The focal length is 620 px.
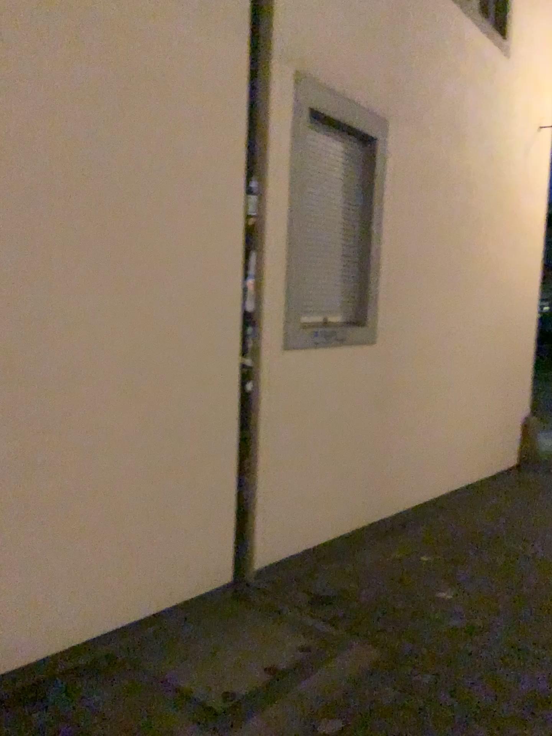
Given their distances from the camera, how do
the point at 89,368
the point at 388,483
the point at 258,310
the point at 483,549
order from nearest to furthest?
the point at 89,368
the point at 258,310
the point at 483,549
the point at 388,483

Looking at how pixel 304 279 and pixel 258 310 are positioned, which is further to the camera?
pixel 304 279

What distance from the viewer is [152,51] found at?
8.68 feet

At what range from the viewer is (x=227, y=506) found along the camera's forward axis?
340 centimetres

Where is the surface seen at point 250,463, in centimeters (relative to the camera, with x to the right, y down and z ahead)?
(-14, 58, 348)

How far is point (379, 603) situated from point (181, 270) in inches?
82.7

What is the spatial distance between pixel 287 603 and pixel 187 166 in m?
2.31

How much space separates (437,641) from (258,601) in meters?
0.94

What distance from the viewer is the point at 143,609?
293 cm

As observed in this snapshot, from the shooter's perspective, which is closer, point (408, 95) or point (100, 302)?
point (100, 302)

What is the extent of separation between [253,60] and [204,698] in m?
2.99

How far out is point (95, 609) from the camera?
2682 millimetres

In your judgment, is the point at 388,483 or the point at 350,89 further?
the point at 388,483

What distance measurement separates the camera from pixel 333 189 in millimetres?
4016

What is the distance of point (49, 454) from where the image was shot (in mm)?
2412

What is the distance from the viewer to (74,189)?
240 centimetres

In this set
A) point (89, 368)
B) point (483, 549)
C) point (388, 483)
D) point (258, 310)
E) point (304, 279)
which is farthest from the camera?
point (388, 483)

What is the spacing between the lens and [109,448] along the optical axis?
105 inches

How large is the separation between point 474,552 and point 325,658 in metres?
2.00

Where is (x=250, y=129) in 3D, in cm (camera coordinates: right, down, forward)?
(-13, -121, 324)

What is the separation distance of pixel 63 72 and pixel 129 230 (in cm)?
64

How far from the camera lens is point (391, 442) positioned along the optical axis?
494 centimetres

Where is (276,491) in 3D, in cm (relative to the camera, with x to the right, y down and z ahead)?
(1, 79, 371)
